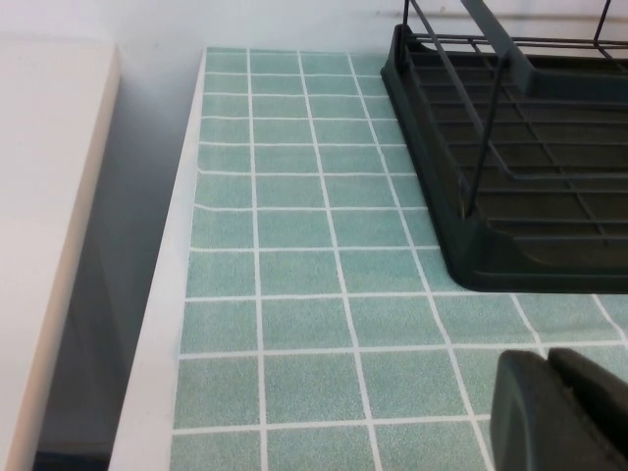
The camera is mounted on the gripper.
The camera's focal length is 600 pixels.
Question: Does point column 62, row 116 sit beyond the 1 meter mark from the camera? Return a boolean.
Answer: false

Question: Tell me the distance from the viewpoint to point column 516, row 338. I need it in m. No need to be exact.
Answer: 0.32

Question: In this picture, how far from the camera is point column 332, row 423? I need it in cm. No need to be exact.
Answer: 27

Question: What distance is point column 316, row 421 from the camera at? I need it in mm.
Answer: 269

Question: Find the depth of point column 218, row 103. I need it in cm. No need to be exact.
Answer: 49

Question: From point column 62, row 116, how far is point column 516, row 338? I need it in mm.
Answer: 383

